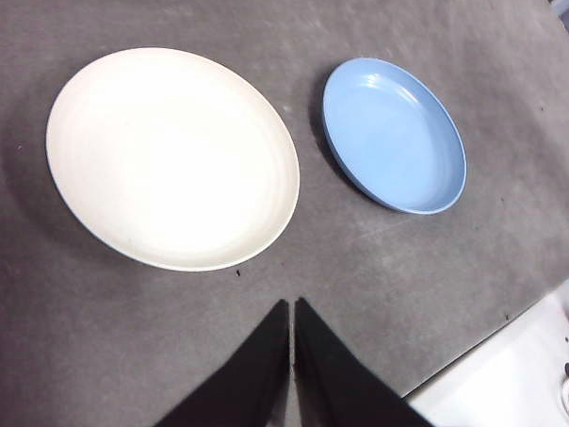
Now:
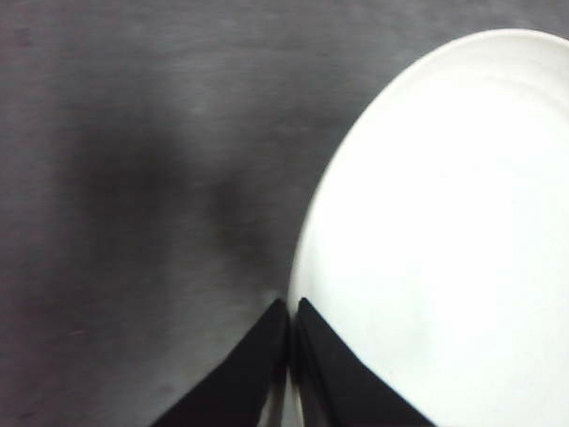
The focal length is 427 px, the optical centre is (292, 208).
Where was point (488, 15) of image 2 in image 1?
out of view
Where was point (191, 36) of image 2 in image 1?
out of view
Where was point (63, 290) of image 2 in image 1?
out of view
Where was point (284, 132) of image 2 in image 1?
[169, 16]
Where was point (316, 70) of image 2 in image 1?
out of view
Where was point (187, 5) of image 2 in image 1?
out of view
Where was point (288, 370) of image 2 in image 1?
on the gripper
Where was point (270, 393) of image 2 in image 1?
on the gripper
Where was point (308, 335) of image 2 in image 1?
on the gripper
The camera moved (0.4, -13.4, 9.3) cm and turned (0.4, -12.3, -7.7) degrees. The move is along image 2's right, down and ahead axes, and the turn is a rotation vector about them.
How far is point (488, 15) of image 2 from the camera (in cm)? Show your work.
Same point in image 1: out of view, so can't triangulate
Depth: about 48.7 cm
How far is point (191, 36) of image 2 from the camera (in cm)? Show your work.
Same point in image 1: out of view, so can't triangulate
Depth: about 34.8 cm
